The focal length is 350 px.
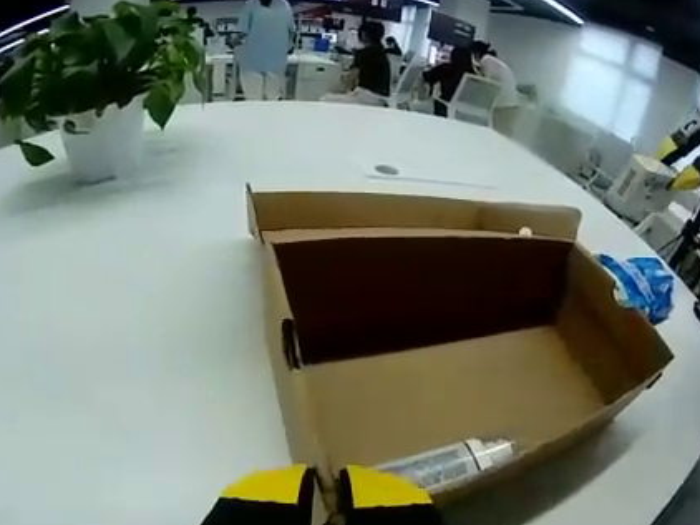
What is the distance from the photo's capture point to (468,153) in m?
0.793

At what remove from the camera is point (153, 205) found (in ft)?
1.312

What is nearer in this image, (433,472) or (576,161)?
(433,472)

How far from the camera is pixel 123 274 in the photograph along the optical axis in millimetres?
289

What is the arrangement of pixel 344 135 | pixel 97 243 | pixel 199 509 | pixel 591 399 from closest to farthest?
1. pixel 199 509
2. pixel 591 399
3. pixel 97 243
4. pixel 344 135

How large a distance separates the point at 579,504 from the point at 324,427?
20.5cm

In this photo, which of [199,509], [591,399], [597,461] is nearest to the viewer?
[199,509]

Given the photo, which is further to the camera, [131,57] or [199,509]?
[131,57]

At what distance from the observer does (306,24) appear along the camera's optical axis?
4719mm

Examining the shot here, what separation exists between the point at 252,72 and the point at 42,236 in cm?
256.7

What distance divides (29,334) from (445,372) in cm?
36.4

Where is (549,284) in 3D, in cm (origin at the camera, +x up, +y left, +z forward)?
(-1.7, -20.2, 31.2)

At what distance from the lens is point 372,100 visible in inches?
98.35

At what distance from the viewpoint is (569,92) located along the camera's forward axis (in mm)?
3763

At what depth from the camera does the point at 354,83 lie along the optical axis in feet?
8.438

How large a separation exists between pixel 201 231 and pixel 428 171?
425 millimetres

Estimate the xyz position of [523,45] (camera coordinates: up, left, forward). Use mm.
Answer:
(3457, -2717, 4206)

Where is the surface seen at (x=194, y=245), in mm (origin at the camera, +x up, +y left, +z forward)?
(21, 161, 340)

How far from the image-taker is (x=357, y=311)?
25.0 centimetres

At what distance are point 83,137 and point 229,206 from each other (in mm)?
275

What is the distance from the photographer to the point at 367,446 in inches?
7.72

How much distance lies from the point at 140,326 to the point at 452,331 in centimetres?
26.4

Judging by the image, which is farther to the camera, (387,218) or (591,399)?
(387,218)
